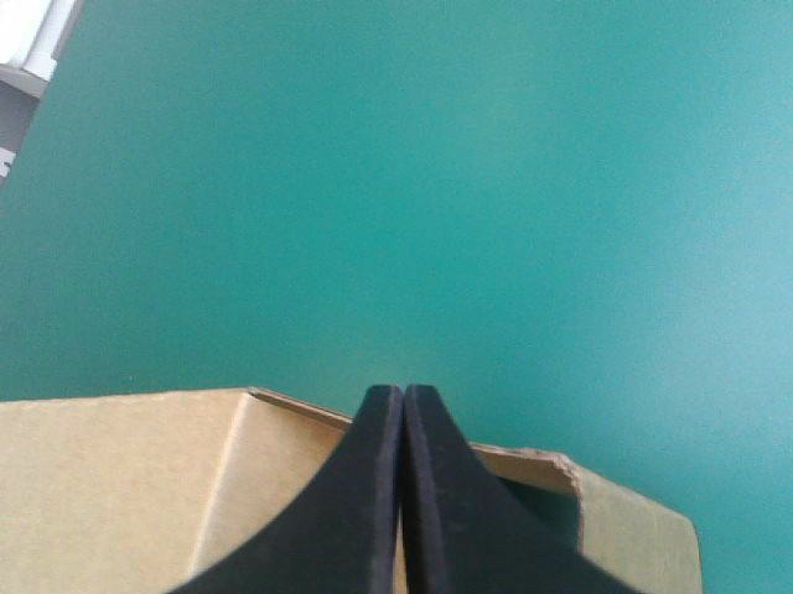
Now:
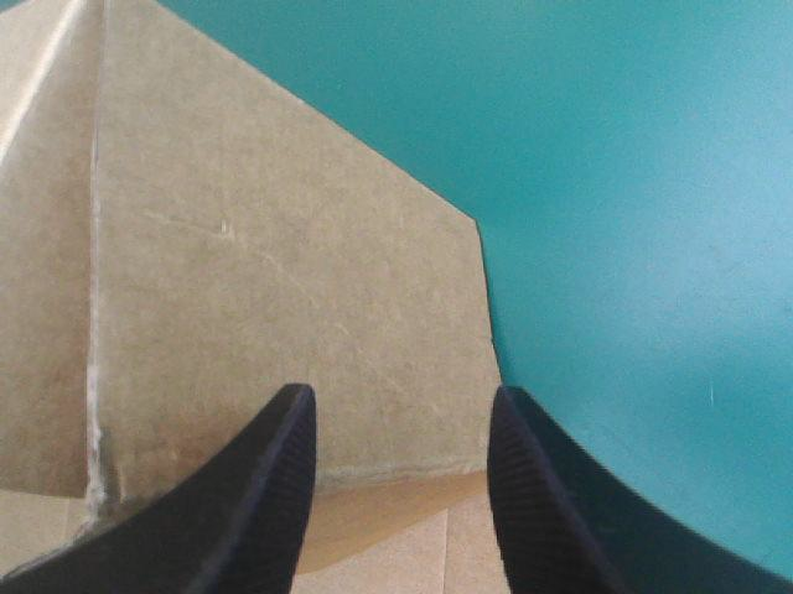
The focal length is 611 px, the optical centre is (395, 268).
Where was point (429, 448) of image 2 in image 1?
out of view
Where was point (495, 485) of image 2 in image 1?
on the gripper
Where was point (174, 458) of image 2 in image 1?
out of view
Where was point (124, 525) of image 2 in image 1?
on the gripper
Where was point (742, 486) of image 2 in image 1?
out of view
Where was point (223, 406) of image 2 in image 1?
out of view
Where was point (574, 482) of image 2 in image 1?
on the gripper
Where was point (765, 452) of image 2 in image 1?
out of view
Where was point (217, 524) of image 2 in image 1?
on the gripper
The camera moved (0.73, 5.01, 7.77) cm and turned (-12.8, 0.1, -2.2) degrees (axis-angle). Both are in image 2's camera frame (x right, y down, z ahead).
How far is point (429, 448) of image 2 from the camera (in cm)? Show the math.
Match in image 1: out of view, so can't triangulate
Depth by eye ≈ 18.7 cm
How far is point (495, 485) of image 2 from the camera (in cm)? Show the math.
Match in image 1: it moves with the camera, so can't triangulate
Depth by eye ≈ 11.4 cm
